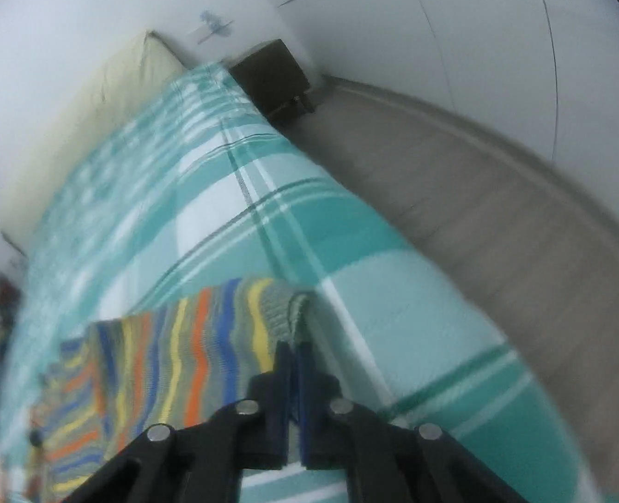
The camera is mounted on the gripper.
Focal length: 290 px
Question: Which one is more in the foreground, the surface at [486, 103] or the surface at [443, 408]?
Answer: The surface at [443, 408]

Question: Looking at this photo, what's the depth of the surface at [69, 379]?
Answer: 244 millimeters

Question: What's the z-distance of the surface at [318, 500] from the camera?
Answer: 88 millimeters

Question: As seen in the photo, which lies farther from the camera: the surface at [333, 150] or the surface at [164, 164]?
Answer: The surface at [333, 150]

